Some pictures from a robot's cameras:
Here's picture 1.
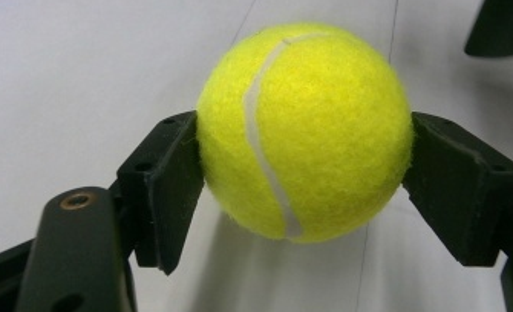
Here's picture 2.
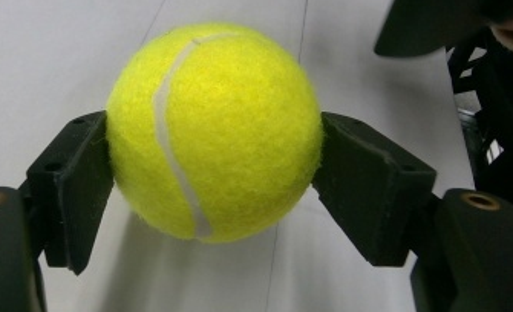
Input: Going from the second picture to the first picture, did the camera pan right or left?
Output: left
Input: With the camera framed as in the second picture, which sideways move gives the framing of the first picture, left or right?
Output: left
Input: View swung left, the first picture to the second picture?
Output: no
